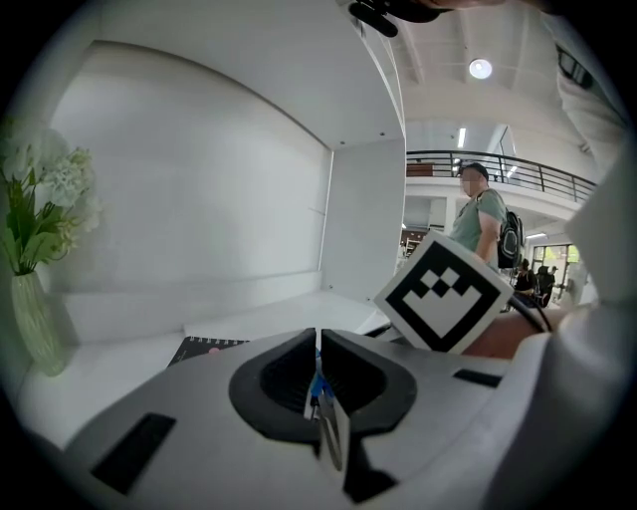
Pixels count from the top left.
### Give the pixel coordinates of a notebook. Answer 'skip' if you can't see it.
(x=206, y=347)

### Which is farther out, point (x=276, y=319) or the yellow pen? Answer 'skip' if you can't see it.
skip

